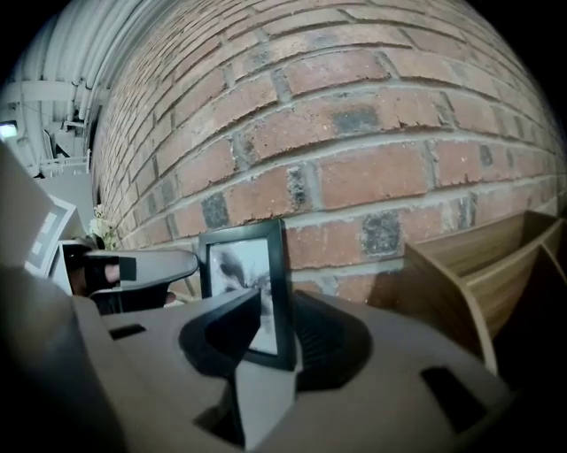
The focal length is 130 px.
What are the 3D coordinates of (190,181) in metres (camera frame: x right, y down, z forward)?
(-0.118, -0.060, 0.158)

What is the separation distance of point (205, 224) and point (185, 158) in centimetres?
9.8

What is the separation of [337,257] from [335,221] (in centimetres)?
3.6

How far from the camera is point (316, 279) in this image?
0.13 meters

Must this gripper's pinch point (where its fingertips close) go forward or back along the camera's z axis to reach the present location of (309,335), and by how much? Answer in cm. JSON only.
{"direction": "back", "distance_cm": 3.2}

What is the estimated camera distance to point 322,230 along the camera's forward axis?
4.76 inches

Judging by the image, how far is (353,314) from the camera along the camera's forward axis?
0.178 feet

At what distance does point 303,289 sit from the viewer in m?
0.14

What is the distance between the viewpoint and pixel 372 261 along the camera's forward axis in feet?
0.37

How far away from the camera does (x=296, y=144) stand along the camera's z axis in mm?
110

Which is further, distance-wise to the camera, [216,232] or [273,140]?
[216,232]

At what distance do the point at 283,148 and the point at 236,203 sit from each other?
0.07 metres

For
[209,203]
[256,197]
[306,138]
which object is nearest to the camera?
[306,138]

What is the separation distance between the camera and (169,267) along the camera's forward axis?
3.85 inches

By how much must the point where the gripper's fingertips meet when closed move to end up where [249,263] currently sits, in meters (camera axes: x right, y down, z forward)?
(-0.021, -0.017, 0.020)

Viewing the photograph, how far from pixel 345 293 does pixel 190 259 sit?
165 millimetres

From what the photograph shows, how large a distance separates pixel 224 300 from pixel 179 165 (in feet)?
0.64

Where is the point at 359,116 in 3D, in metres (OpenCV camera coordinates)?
(0.071, -0.097, 0.087)

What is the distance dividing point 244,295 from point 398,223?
14.2 cm

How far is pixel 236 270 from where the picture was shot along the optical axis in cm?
13.0

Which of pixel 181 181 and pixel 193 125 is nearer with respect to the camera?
pixel 193 125

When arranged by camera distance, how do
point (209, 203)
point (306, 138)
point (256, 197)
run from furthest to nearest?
point (209, 203), point (256, 197), point (306, 138)

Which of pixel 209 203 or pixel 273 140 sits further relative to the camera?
pixel 209 203

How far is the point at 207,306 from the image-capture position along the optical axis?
62mm

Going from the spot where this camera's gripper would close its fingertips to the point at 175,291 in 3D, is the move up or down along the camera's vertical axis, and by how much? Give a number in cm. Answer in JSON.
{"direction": "down", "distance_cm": 9.8}

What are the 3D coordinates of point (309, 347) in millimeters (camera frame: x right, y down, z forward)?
(22, 84, 73)

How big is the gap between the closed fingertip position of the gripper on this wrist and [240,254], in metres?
0.04
